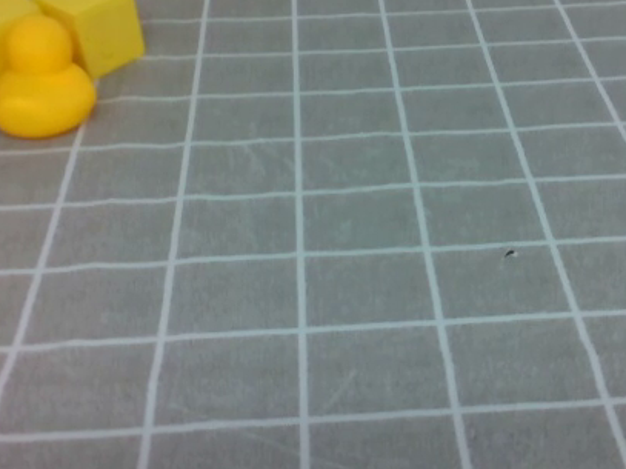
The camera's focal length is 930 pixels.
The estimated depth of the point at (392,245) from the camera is 37.8 centimetres.
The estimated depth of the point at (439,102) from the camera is 46.1 centimetres.
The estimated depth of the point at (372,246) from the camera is 37.7 centimetres.
